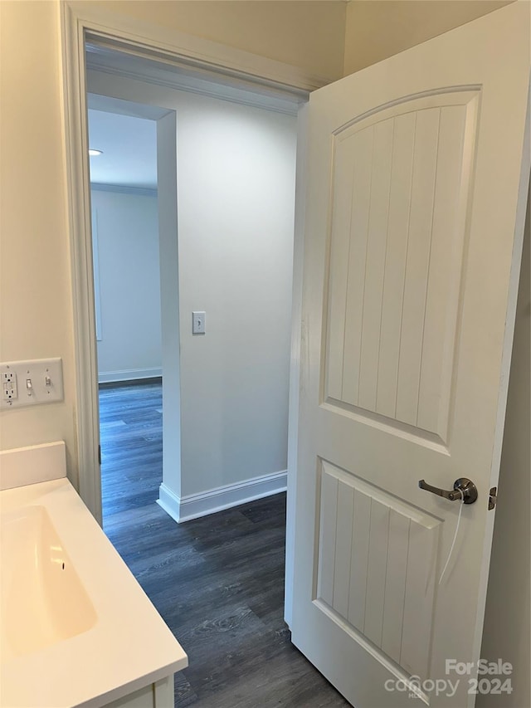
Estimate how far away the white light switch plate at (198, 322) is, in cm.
272.5
